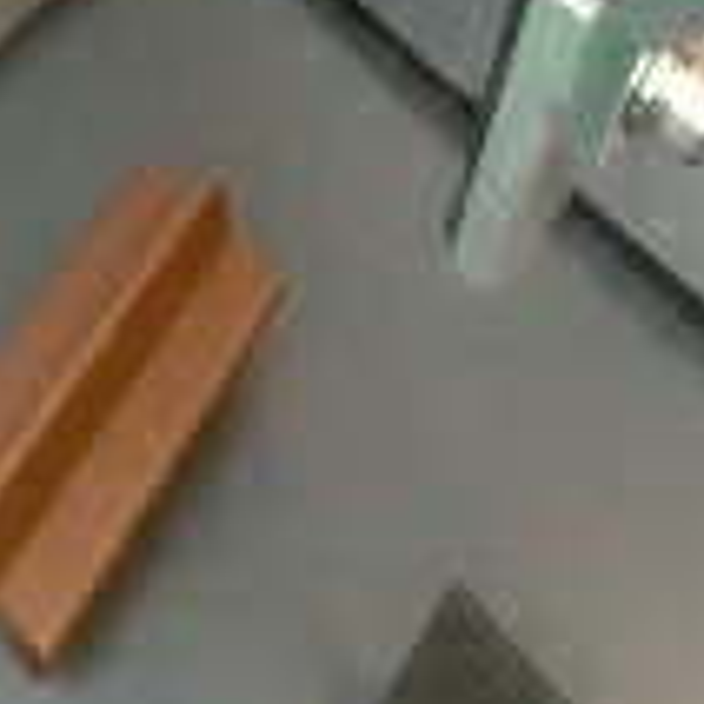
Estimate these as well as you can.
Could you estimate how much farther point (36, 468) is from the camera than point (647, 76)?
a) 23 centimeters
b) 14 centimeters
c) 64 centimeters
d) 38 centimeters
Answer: b
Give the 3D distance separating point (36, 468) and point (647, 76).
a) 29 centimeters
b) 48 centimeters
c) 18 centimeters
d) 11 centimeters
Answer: c
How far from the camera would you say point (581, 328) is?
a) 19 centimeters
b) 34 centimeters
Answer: b
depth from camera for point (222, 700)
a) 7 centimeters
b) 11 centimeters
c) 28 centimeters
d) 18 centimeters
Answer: c
